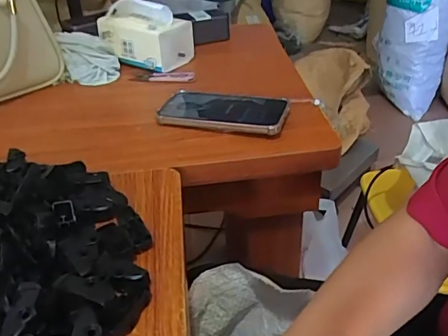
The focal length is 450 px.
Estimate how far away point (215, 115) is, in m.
0.598
